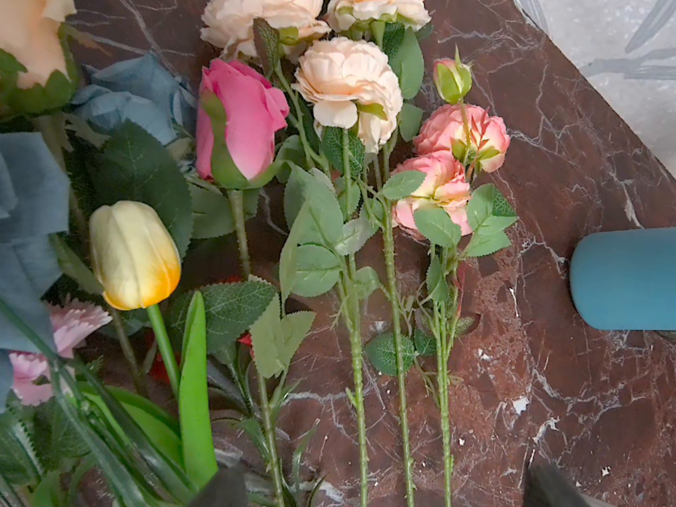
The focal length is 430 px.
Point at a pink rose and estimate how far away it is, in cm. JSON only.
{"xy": [476, 132], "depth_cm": 33.0}
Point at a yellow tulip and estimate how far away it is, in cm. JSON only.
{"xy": [136, 259], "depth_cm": 17.8}
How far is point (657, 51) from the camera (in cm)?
49.3
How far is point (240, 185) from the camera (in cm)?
22.2
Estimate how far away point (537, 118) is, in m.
0.47
